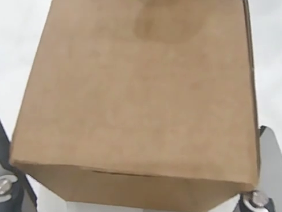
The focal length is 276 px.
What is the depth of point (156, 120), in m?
0.087
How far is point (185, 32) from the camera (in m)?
0.106
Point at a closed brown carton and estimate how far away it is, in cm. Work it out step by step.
Pixel: (141, 91)
Opposite edges: (23, 94), (256, 105)
Span in the image = sqrt((256 - 23)**2 + (105 - 94)**2) = 233 px
Physical span ~ 8.0 cm
Depth = focal length * physical span / span in the image = 276 * 8.0 / 233 = 9.5 cm
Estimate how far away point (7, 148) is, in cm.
9.1
